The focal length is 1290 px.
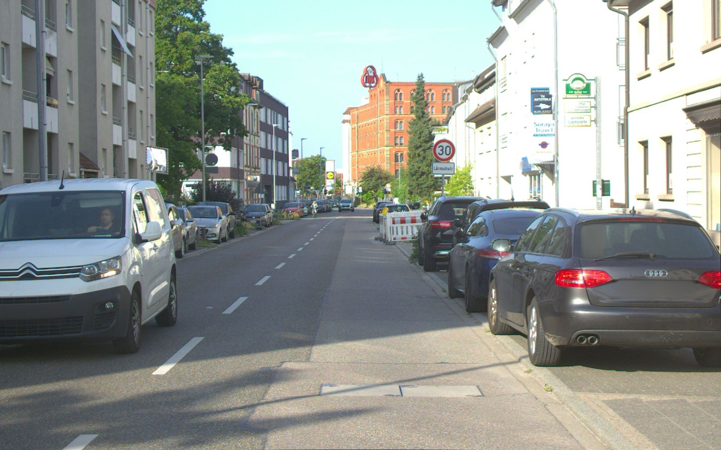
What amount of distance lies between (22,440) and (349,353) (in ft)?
16.1

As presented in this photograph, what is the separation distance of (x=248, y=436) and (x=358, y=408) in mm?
1319

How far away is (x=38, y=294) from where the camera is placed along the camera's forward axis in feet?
40.7

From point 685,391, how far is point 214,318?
7.53m

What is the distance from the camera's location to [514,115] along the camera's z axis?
6311 cm

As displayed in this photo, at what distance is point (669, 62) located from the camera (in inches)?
1255

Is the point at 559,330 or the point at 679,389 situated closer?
the point at 679,389

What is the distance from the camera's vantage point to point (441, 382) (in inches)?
429

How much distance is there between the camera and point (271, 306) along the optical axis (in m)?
18.2

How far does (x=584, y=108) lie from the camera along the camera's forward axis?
127ft

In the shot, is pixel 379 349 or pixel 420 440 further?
pixel 379 349

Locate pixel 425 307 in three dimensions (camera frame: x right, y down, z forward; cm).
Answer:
(94, 122, 1805)

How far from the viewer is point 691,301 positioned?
10707 mm

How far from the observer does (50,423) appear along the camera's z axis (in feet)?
28.8

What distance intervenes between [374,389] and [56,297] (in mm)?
3852

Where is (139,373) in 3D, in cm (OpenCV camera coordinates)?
(-193, 134, 1133)

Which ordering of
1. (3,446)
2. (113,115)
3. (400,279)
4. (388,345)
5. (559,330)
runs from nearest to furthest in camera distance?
(3,446)
(559,330)
(388,345)
(400,279)
(113,115)

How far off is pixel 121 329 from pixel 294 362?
1831 mm

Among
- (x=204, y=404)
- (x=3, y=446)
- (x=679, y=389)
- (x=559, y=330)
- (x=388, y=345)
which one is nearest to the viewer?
(x=3, y=446)

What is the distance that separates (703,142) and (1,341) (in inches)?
782

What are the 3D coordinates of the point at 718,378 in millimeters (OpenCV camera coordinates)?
(3048, 1328, 10869)

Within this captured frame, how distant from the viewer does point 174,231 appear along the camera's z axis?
14.0 m

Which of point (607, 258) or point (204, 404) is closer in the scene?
point (204, 404)
